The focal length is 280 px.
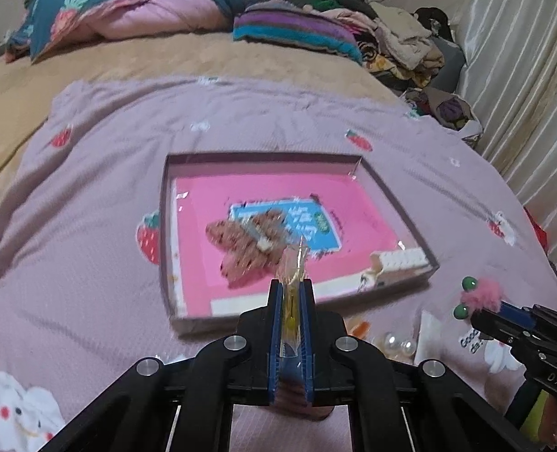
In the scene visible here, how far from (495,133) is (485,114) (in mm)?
194

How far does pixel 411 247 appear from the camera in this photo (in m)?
0.345

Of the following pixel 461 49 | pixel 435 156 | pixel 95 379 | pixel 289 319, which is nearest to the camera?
pixel 289 319

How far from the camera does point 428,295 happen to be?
314 millimetres

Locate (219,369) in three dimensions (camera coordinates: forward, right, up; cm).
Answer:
(6.8, -1.6, -3.9)

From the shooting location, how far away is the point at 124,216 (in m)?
0.296

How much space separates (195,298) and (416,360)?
235 mm

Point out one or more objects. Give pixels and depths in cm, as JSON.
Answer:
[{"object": "shallow box", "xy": [171, 223], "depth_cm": 31.1}, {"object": "sheer spotted bow", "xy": [244, 251], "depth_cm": 27.7}]

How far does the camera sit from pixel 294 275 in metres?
0.123

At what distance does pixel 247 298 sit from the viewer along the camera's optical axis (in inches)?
10.61

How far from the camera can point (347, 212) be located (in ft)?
1.264

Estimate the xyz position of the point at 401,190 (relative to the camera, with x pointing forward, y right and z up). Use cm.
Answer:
(45.0, 21.1, 6.2)

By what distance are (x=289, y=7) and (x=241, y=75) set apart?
82.1cm

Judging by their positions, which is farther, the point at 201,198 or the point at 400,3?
the point at 400,3

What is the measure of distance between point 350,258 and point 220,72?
2.024 ft

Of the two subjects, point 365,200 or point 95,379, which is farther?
point 365,200

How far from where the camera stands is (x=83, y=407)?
0.157 meters

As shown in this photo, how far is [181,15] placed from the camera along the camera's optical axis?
889 millimetres
